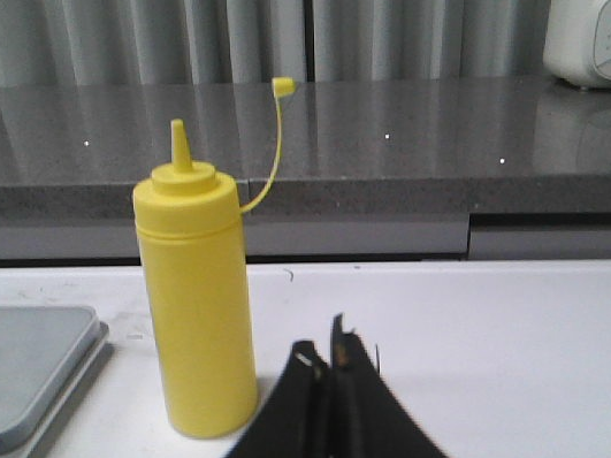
> Is the closest approach of the TCP's axis to the bottle at (x=186, y=204) within 4 cm? Write 1 for yes and 0 for no.
0
